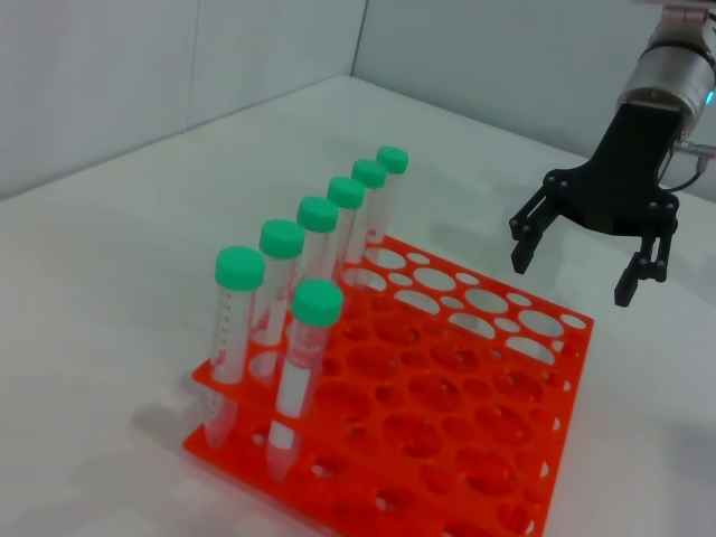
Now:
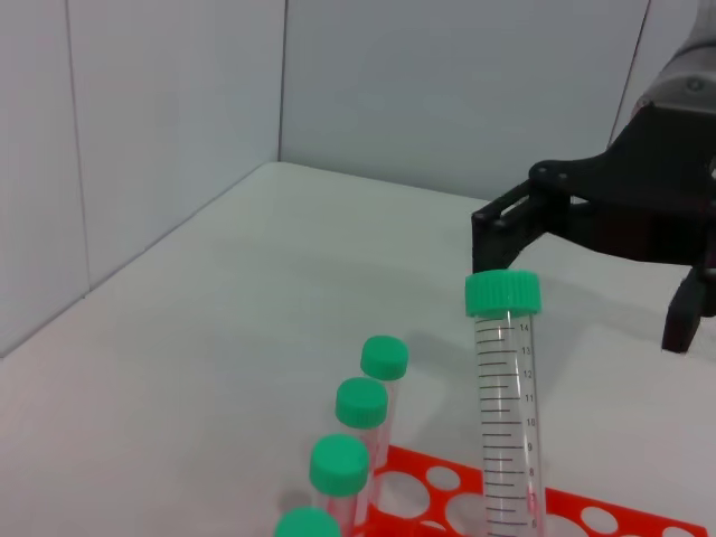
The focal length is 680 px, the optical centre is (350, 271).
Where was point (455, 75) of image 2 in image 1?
[512, 20]
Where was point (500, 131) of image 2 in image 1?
[542, 76]
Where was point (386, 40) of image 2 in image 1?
out of view
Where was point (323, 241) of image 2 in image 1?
[373, 136]
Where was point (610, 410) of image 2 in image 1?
[566, 279]
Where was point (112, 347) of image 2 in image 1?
[200, 167]
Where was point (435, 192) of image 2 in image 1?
[478, 123]
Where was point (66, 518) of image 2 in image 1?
[161, 246]
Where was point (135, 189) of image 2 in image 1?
[233, 60]
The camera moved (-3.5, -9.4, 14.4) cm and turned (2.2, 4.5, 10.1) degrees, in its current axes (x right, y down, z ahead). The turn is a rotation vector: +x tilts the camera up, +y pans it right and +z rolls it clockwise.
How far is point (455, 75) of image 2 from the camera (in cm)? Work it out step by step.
In image 1: (512, 20)
Lens distortion: small
Without the rotation = (512, 20) rotated by (-2.2, -4.5, -10.1) degrees = (412, 33)
Shift in x = 412 - 455 = -43 px
Pixels from centre = 412 - 350 = 62 px
Depth = (focal length · move right - pixels from centre · move ahead) / shift = (680 · (-3.5) - 62 · 14.4) / (-43) = (-2380 - 892.8) / (-43) = -3272.8 / (-43) = 76.1 cm
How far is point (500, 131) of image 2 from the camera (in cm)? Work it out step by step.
In image 1: (542, 76)
Lens distortion: small
Without the rotation = (542, 76) rotated by (-2.2, -4.5, -10.1) degrees = (450, 82)
Shift in x = 450 - 500 = -50 px
Pixels from centre = 450 - 350 = 100 px
Depth = (focal length · move right - pixels from centre · move ahead) / shift = (680 · (-3.5) - 100 · 14.4) / (-50) = (-2380 - 1440) / (-50) = -3820 / (-50) = 76.4 cm
